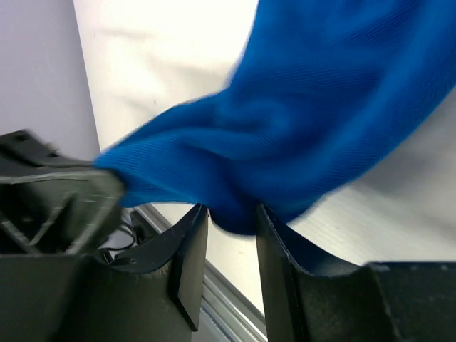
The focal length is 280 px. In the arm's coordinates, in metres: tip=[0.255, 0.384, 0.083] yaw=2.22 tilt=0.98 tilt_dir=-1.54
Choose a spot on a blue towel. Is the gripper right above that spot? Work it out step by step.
Blue towel: pixel (336, 78)
Spot straight below the gripper: (312, 177)
Gap right in the image ≈ 0.025 m
Gap up in the image ≈ 0.065 m
Image right, in the arm's axes = (cos(yaw), sin(yaw)) = (cos(2.22), sin(2.22)) = (-0.605, 0.797)
Image up, in the arm's axes = (-sin(yaw), cos(yaw)) = (-0.797, -0.605)
Move = gap right × image right + gap up × image up = 0.025 × (-0.605, 0.797) + 0.065 × (-0.797, -0.605) = (-0.067, -0.019) m
New position = tip + move = (0.255, 0.384) + (-0.067, -0.019) = (0.188, 0.365) m
Distance to move = √((-0.067)² + (-0.019)²) = 0.070 m
Lined up (within 0.02 m)? 0.070 ≥ 0.02, so no
